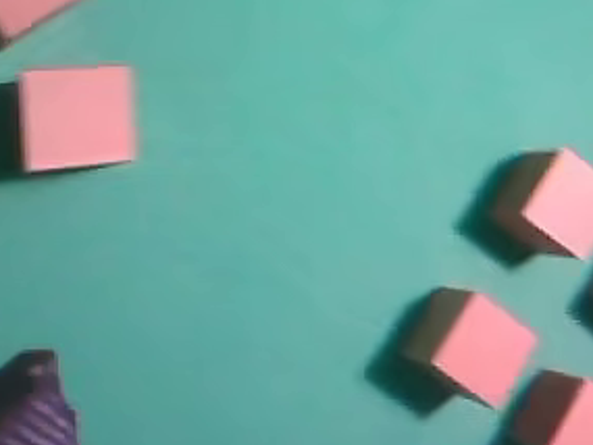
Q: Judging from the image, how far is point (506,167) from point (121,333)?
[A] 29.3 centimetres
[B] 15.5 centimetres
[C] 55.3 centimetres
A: B
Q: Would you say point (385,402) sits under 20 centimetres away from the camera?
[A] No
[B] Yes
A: A
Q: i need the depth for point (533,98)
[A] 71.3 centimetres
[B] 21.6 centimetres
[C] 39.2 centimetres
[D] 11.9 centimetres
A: C
